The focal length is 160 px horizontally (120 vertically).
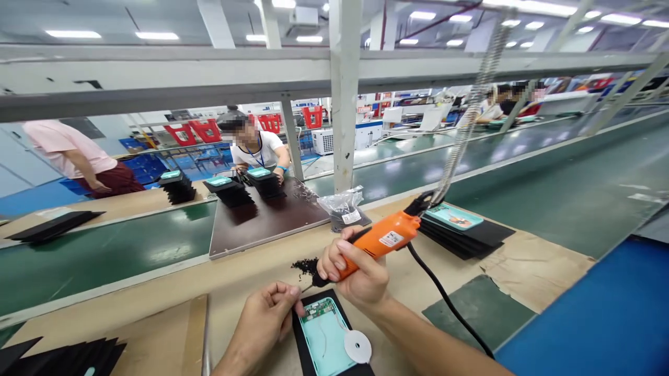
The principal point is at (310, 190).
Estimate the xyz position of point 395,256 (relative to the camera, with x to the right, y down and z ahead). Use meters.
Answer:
(0.190, 0.196, 0.368)

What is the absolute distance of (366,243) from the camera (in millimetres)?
215

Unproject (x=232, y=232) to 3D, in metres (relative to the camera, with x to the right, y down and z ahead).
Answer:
(-0.292, 0.211, 0.617)

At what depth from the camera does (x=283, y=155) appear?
3.537ft

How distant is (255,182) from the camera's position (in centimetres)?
71.7

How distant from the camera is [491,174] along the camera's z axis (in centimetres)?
82.1

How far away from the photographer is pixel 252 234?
1.987 ft

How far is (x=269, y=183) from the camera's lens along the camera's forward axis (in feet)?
2.37

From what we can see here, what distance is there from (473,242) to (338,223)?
302 millimetres

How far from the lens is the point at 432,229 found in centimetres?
43.6

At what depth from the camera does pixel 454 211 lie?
0.44 metres

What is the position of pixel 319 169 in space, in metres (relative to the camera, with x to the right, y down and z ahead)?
(0.065, -0.189, 1.129)

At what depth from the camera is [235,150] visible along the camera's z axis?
50.48 inches
